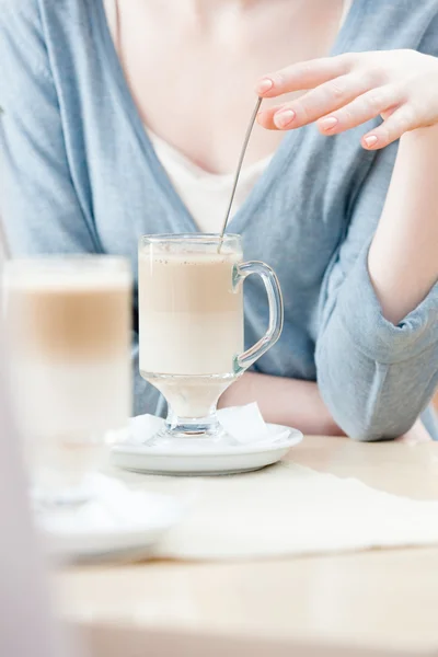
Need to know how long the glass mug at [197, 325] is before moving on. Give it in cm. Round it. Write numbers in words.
Fifteen centimetres
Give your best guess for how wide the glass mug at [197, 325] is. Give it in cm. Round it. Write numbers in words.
Ten centimetres
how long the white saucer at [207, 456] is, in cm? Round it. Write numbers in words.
Thirteen centimetres
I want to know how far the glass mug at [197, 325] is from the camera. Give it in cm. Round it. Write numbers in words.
Ninety-six centimetres
